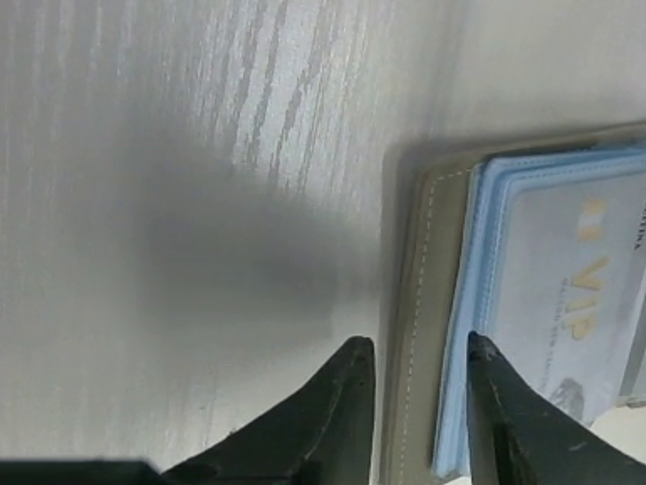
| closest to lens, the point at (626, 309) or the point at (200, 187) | the point at (200, 187) |
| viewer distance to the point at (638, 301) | 7 in |
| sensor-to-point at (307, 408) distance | 4 in |
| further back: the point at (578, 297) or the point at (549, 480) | the point at (578, 297) |
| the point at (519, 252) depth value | 6 in |
